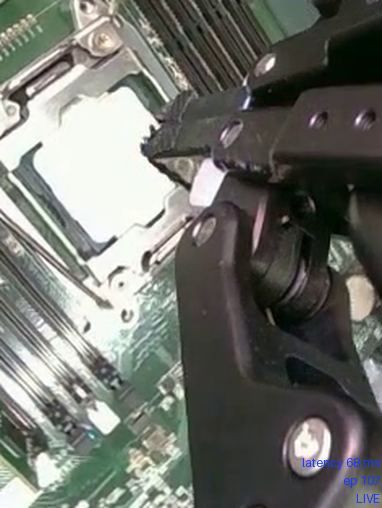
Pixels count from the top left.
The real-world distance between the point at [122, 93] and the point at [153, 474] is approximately 141 millimeters.
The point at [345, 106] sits 86 millimeters from the camera.
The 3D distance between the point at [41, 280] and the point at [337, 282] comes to 134 millimeters.
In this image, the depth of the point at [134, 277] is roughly 231 millimeters.
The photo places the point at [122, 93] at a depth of 216 millimeters.
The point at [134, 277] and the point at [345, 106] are 153 millimeters apart.
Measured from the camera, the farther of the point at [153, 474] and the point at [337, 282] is the point at [153, 474].
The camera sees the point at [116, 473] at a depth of 243 millimeters.
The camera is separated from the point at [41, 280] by 219 millimeters.
